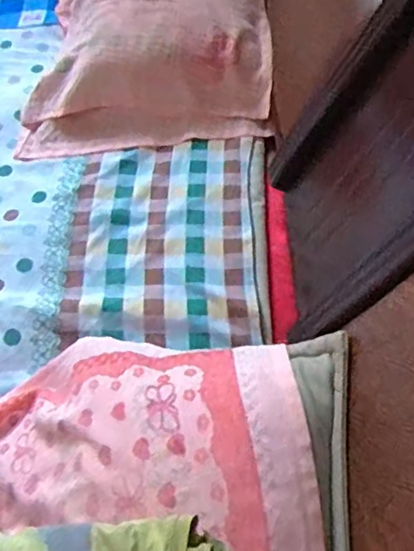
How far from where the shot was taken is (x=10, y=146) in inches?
40.57

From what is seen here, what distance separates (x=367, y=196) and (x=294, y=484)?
0.35m

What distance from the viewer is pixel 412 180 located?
2.278ft

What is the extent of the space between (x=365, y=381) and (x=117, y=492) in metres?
0.26

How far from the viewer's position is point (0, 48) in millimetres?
1146

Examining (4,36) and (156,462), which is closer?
(156,462)

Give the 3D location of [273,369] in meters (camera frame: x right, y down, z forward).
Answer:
(0.071, 0.096, 0.624)

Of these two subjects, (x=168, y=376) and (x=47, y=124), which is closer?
(x=168, y=376)

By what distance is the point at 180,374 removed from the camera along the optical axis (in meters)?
0.65

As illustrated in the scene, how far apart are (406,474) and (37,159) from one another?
76.7 centimetres

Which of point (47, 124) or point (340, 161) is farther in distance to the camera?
point (47, 124)

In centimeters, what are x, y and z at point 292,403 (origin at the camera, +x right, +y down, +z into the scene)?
(8.6, 12.4, 59.2)

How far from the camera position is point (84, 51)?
39.49 inches

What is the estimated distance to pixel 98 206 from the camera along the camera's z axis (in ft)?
3.06

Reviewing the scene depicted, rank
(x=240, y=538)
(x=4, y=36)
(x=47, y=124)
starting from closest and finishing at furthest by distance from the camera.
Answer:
1. (x=240, y=538)
2. (x=47, y=124)
3. (x=4, y=36)

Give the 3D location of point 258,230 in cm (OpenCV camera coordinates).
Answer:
(8.0, -7.1, 89.5)

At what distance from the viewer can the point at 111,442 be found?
2.022 ft

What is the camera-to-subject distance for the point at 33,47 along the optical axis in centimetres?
114.7

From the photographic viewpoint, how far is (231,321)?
0.81m

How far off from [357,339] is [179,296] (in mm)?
303

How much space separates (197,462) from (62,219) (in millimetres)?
489

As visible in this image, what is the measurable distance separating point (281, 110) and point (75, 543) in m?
0.70

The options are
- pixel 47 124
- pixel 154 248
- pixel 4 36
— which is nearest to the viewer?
pixel 154 248
